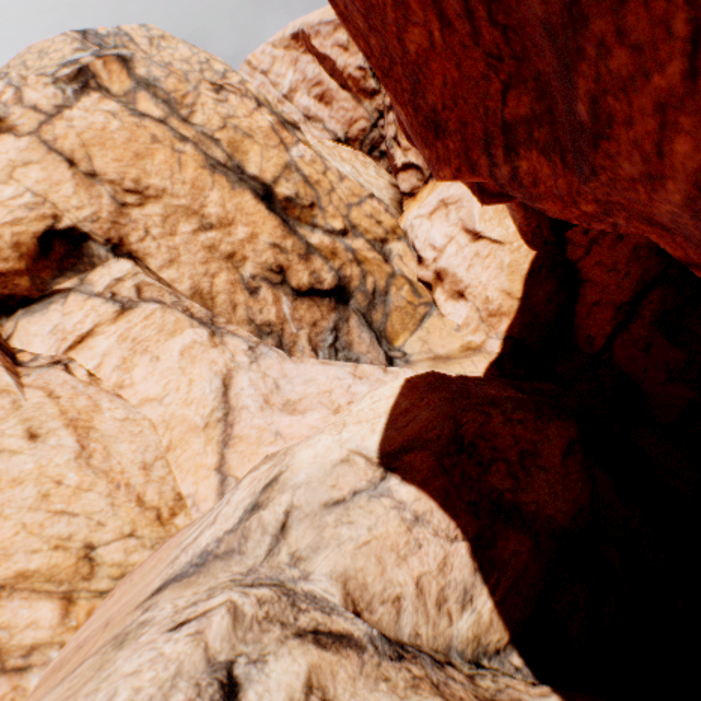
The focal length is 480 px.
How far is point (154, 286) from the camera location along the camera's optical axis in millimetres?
14735

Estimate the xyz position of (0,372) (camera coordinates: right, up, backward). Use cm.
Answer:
(-782, -43, -1145)

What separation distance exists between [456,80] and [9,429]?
35.8 feet

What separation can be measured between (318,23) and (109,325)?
98.8 ft

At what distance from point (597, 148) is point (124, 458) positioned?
36.9ft

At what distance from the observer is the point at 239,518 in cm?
607

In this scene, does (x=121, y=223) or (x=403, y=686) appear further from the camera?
(x=121, y=223)

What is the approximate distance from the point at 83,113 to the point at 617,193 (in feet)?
66.1

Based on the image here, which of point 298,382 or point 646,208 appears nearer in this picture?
point 646,208

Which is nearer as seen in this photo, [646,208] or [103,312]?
[646,208]

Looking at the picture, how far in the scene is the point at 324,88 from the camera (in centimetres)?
3602

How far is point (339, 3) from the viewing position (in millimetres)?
3333

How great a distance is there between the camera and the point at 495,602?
6.25m

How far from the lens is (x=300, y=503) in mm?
5956

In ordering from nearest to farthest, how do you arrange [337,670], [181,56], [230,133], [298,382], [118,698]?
[118,698], [337,670], [298,382], [230,133], [181,56]

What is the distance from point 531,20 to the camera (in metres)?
2.05

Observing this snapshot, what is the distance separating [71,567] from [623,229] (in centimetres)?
994

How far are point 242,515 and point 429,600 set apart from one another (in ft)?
8.02

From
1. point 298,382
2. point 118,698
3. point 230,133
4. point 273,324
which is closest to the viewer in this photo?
point 118,698

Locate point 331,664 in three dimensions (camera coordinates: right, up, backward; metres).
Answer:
(-0.15, -2.92, -4.74)

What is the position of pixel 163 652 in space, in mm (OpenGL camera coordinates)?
(-1575, -2550, -4406)

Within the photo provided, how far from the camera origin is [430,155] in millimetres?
4195

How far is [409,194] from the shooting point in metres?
27.4
